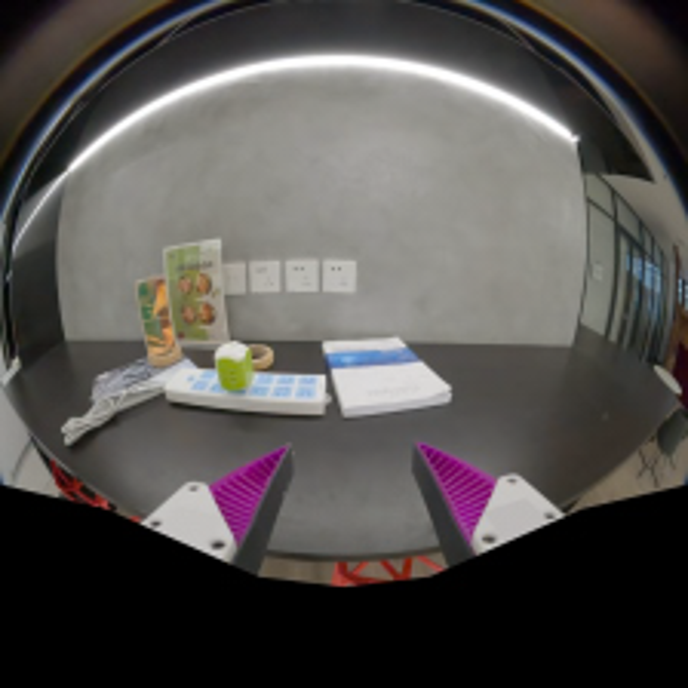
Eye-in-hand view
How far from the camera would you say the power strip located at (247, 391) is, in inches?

18.0

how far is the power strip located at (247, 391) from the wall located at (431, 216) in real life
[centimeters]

63.4

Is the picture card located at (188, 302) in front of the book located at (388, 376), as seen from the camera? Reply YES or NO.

NO.

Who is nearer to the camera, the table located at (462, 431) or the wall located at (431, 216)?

table

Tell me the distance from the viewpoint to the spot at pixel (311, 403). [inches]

17.6

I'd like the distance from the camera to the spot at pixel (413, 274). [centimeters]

71.6

